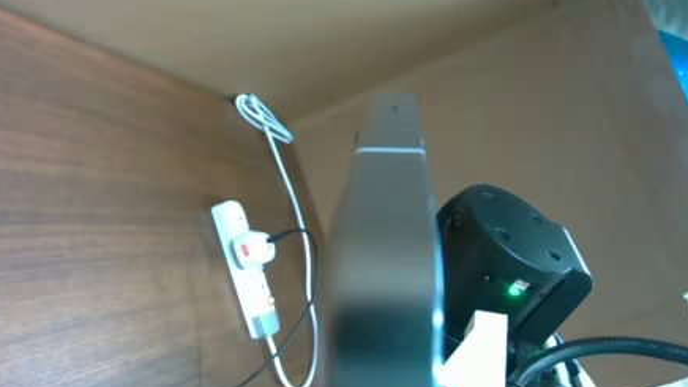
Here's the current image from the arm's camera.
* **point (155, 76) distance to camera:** 76.1 cm.
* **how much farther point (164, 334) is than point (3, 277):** 13.9 cm.
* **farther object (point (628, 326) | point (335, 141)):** Point (335, 141).
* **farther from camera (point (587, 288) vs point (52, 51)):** Point (52, 51).
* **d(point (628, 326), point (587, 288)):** 85.7 cm.
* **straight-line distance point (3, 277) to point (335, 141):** 78.8 cm.
